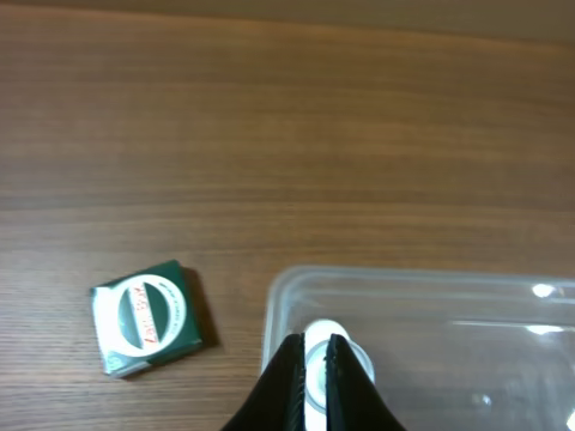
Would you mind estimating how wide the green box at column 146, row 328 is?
roughly 6.3 cm
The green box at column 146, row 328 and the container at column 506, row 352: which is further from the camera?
The container sits farther back.
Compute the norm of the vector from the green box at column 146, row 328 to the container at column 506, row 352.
About 26.9 cm, straight-line.
